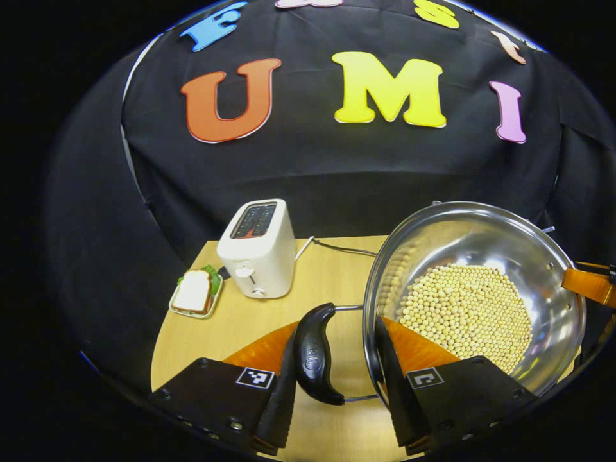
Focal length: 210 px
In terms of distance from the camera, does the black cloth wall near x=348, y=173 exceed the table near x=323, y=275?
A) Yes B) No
A) Yes
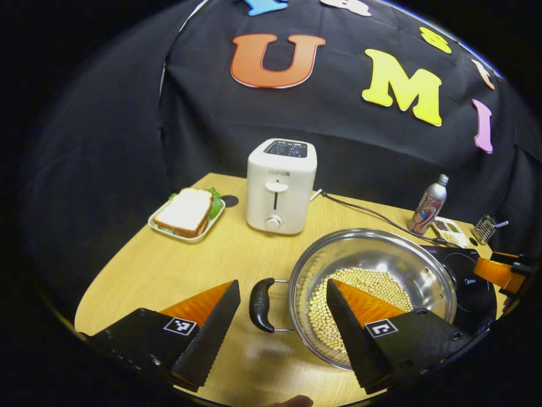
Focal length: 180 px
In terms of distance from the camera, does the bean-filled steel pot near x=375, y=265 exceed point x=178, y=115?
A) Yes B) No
B) No
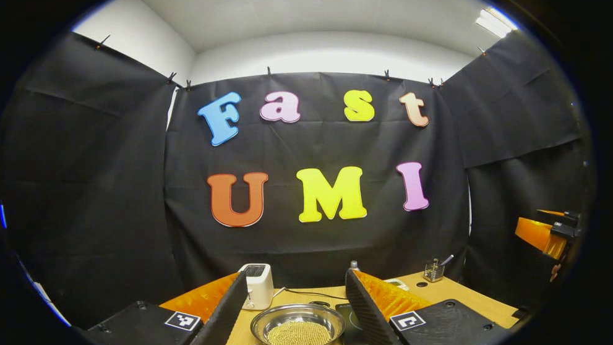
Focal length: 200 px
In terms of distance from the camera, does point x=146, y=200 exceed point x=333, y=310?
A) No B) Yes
B) Yes
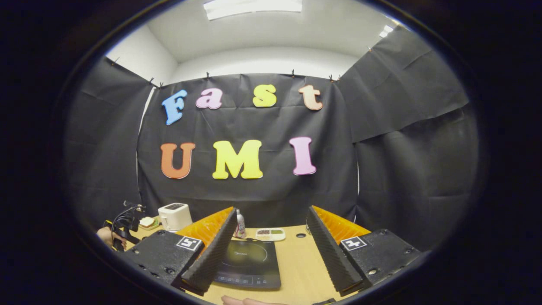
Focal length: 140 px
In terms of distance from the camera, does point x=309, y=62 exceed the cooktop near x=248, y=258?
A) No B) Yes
B) Yes
